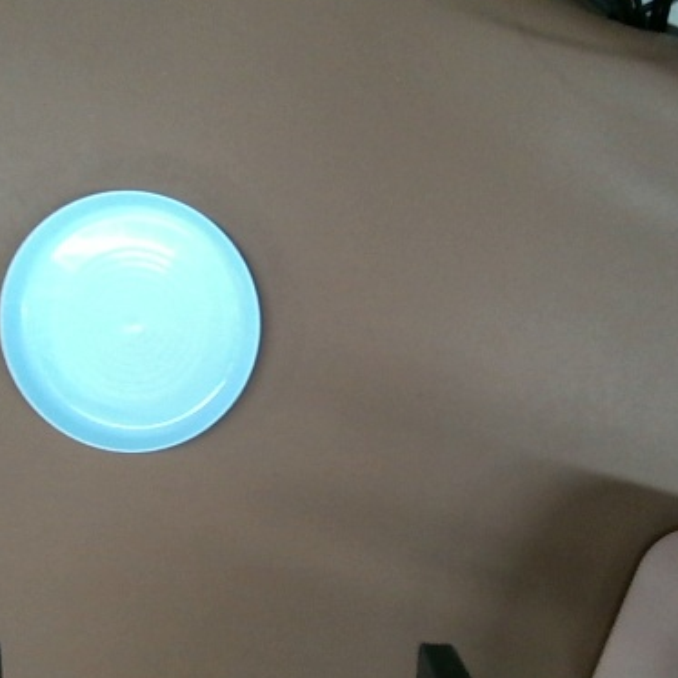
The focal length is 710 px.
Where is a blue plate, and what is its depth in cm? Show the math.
Position in the image: (128, 295)
Opposite edges: (129, 191), (129, 451)
Size in the image = 451 − 191 = 260 px
Real size ≈ 18.5 cm
Depth = focal length × real size / size in the image = 710 × 18.5 / 260 = 50.5 cm
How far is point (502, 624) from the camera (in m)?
0.562
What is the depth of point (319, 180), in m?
0.506
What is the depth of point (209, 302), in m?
0.510
